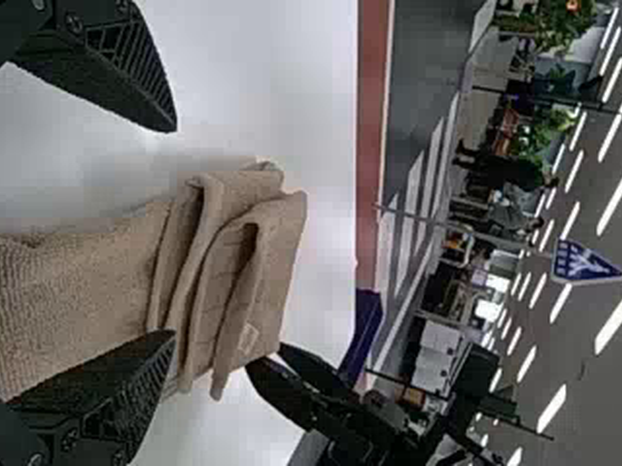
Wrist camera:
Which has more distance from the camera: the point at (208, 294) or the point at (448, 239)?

point at (448, 239)

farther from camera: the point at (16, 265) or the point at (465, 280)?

point at (465, 280)

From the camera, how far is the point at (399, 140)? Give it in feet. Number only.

12.0

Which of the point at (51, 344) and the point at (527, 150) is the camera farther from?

point at (527, 150)

